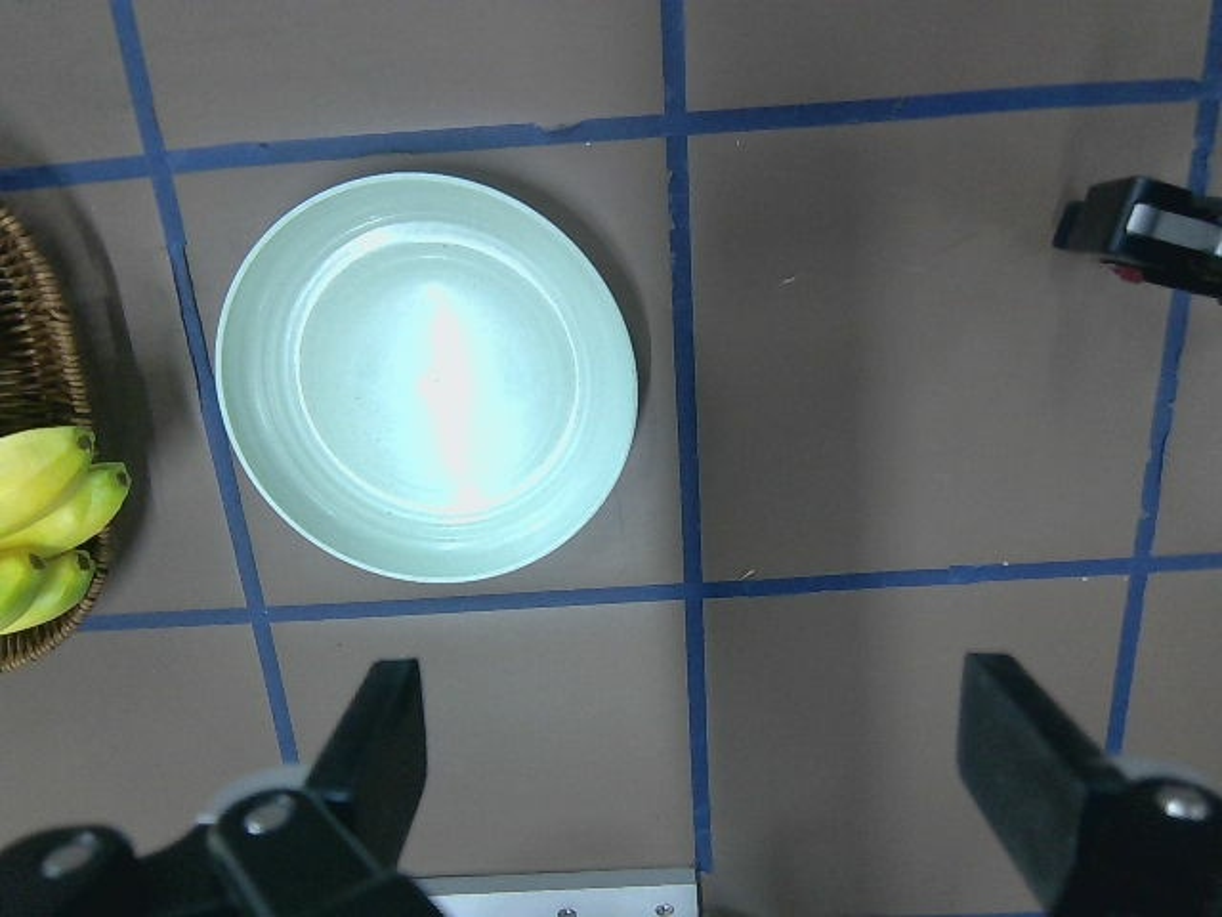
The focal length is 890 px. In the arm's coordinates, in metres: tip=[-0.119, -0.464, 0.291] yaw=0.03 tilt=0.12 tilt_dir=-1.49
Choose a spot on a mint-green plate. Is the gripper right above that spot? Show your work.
Mint-green plate: pixel (426, 371)
Spot straight below the gripper: (658, 343)
Error right in the picture: about -0.113 m
Error up in the picture: about -0.011 m
Picture right, in the arm's axes = (cos(yaw), sin(yaw)) = (cos(0.03), sin(0.03)) = (1.000, 0.030)
Picture up, in the arm's axes = (-sin(yaw), cos(yaw)) = (-0.030, 1.000)
Move = error right * picture right + error up * picture up = -0.113 * (1.000, 0.030) + (-0.011) * (-0.030, 1.000) = (-0.113, -0.014) m
New position = tip + move = (-0.119, -0.464) + (-0.113, -0.014) = (-0.232, -0.478) m
Length of the move = sqrt((-0.113)^2 + (-0.014)^2) = 0.114 m
Lined up (within 0.02 m)? 0.114 >= 0.02, so no
